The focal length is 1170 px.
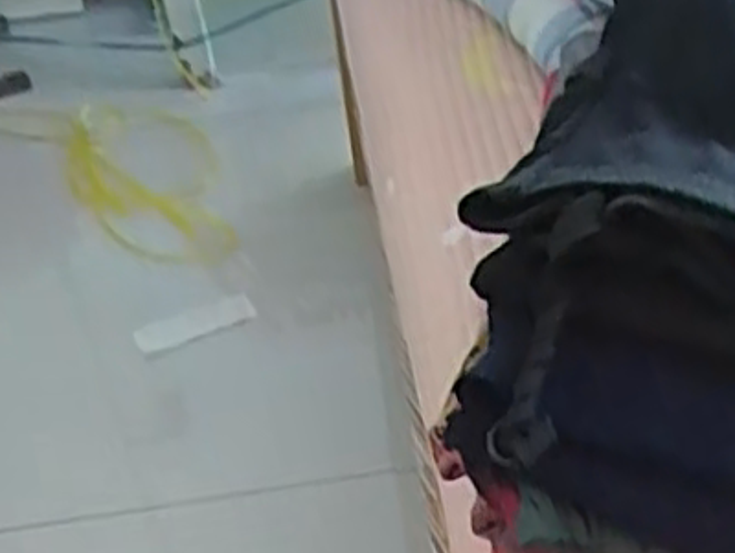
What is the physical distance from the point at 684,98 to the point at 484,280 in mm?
127

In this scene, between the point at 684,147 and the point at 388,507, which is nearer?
the point at 684,147

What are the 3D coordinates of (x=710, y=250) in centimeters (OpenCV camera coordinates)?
(12.2, -0.9, 40.9)

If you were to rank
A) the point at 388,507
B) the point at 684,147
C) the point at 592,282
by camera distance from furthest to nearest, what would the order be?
1. the point at 388,507
2. the point at 684,147
3. the point at 592,282

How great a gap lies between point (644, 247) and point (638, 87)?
12.8cm

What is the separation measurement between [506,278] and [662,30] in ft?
0.530

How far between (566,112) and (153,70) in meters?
1.452

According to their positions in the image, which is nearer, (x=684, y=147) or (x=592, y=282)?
(x=592, y=282)

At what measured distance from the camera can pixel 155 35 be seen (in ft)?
6.030

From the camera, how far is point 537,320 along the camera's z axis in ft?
1.368

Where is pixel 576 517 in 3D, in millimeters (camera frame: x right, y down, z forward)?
(72, 84, 399)

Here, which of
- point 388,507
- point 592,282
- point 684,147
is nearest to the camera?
point 592,282

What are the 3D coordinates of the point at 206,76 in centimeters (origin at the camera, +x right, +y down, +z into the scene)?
(-23.6, -29.7, 182.3)

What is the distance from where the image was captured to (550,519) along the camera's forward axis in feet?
1.308

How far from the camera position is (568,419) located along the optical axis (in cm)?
40.6

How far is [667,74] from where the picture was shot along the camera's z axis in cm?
51.4

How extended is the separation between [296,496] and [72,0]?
108.2 cm

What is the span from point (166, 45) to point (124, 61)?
0.512 ft

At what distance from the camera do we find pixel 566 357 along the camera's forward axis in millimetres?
415

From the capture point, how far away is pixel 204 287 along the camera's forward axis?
1497 millimetres

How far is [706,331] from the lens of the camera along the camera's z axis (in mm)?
411

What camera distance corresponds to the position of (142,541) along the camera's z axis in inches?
47.47
